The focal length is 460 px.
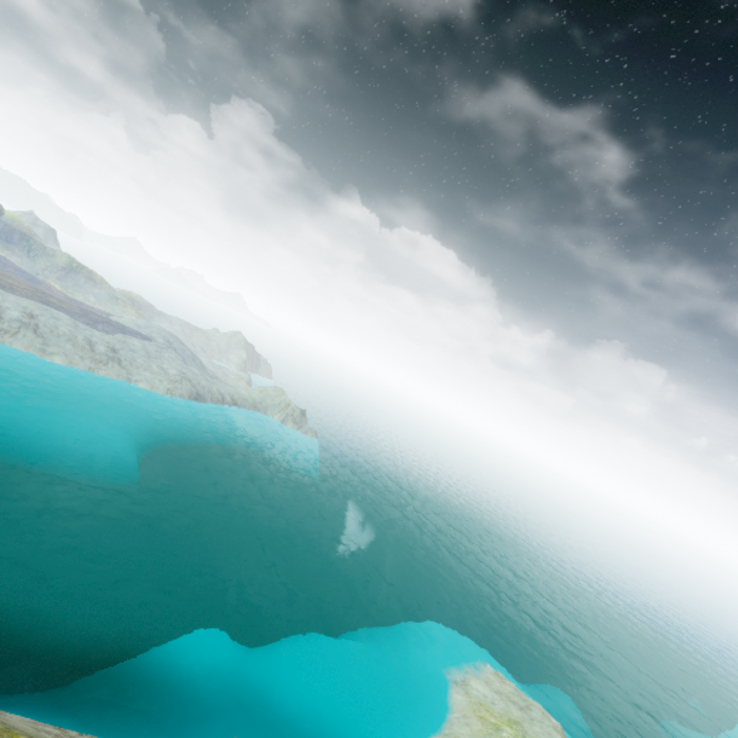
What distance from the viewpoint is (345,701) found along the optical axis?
64.4 ft

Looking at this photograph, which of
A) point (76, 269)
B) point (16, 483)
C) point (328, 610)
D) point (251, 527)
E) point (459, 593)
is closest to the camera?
point (16, 483)

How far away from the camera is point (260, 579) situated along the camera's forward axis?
4200cm

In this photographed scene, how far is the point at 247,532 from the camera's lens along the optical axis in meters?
49.3

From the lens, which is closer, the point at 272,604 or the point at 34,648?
the point at 34,648

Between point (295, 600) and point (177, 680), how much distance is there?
998 inches

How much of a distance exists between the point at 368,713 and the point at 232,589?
2253 cm

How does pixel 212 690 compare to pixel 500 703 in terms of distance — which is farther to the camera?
pixel 500 703

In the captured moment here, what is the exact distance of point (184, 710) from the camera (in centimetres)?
1630

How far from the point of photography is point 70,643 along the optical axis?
27286mm

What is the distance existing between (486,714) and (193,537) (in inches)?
1209

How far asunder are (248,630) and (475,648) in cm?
1707

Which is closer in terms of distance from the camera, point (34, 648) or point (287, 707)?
point (287, 707)

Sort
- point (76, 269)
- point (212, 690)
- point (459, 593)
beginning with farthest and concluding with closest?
point (76, 269)
point (459, 593)
point (212, 690)

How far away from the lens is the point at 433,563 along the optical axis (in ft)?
227

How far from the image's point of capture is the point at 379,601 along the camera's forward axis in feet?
161

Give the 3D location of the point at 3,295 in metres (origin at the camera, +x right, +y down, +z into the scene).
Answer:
(-33.61, -6.76, 41.82)

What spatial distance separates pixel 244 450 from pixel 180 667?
41119 millimetres

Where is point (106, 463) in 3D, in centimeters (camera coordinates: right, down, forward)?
(-1981, 713, 3452)

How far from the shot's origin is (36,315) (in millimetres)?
42573

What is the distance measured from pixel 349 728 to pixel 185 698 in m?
6.36

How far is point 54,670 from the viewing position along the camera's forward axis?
996 inches

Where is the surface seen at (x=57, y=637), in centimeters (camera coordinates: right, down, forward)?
(-1839, 1585, 2725)
